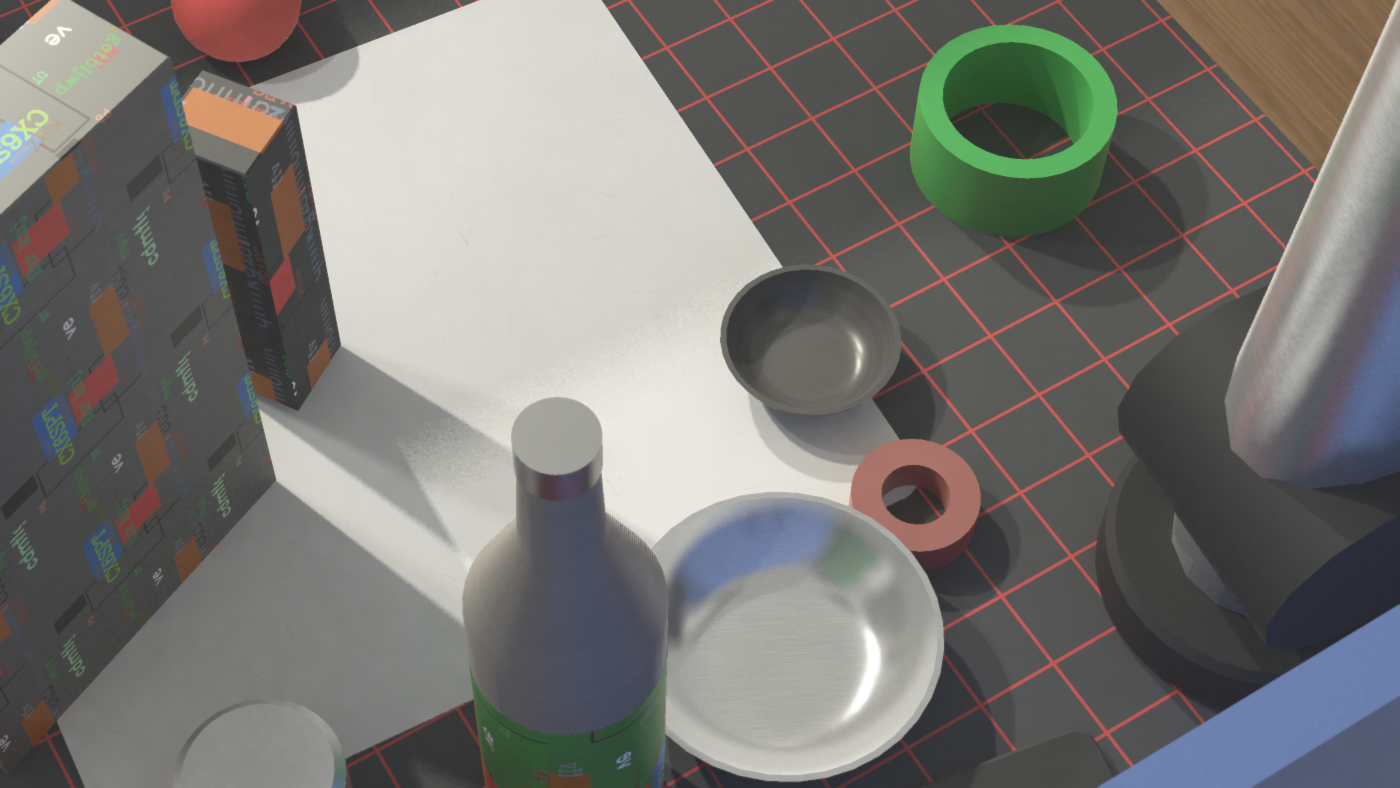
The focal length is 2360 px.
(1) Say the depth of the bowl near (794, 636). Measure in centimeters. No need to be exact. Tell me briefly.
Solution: Maybe 107 cm.
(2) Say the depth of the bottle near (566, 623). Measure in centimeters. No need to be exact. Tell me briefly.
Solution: Maybe 83 cm.
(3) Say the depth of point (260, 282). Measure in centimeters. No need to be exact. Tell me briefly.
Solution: Maybe 104 cm.
